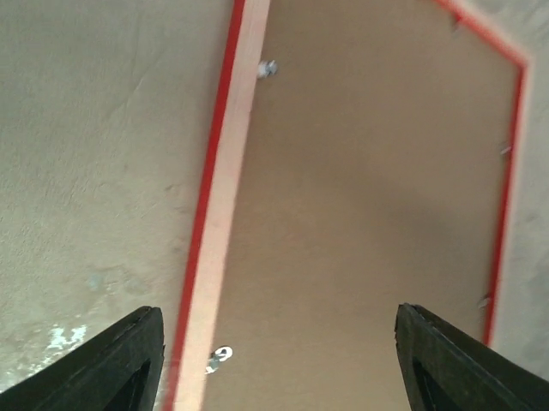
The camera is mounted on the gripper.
Looking down the gripper's axis, the fingertips are behind the brown backing board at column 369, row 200 by 0.158 m.
